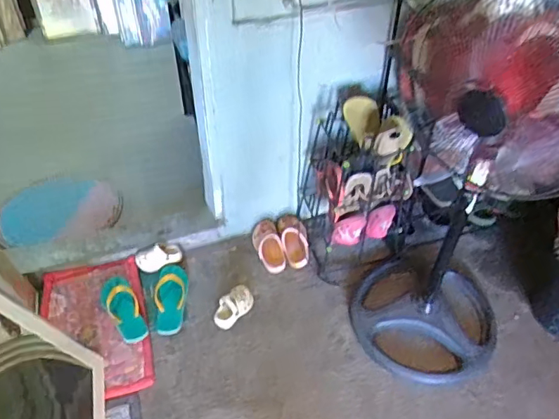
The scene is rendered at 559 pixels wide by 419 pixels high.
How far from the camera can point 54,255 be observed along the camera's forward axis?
1.845 metres

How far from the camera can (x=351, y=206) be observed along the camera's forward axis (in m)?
1.668

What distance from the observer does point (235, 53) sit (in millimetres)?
1515

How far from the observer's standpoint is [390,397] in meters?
1.568

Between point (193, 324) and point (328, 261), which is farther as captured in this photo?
point (328, 261)

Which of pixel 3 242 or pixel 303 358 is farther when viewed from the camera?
pixel 3 242

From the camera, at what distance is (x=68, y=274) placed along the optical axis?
180.5 centimetres

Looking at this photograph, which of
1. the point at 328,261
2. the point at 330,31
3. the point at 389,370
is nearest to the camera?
the point at 330,31

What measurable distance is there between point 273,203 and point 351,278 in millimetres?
412

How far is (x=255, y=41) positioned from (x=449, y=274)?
108.0cm

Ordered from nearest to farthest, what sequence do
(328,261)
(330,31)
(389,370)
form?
(330,31), (389,370), (328,261)

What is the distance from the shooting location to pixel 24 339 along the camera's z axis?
1.294 metres

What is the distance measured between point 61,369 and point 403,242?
1.242 metres

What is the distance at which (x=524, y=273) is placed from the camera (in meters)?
1.828

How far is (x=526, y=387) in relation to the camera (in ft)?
5.371

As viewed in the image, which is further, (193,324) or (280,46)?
(193,324)

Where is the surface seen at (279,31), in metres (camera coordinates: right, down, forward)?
(0.000, -0.528, 1.487)

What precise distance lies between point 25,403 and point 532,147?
5.671 feet

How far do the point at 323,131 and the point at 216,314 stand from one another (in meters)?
0.727

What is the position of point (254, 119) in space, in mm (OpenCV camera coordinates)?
(-83, -306, 1698)

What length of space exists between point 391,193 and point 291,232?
0.416 metres

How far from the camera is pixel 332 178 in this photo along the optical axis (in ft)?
5.267

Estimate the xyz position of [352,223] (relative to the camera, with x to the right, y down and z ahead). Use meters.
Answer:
(0.253, 0.050, 1.736)
